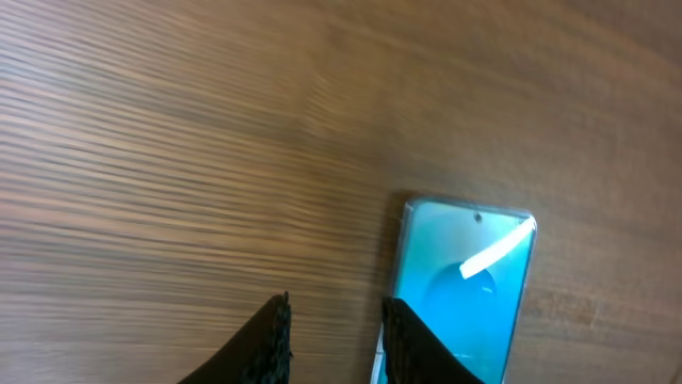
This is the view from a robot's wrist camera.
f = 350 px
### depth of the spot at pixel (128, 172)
4.7 in.

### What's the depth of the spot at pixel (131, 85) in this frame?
4.7 in.

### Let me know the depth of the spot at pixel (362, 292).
6.0 in.

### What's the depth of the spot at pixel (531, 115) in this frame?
6.7 in.

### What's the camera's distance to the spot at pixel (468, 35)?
6.1 in.

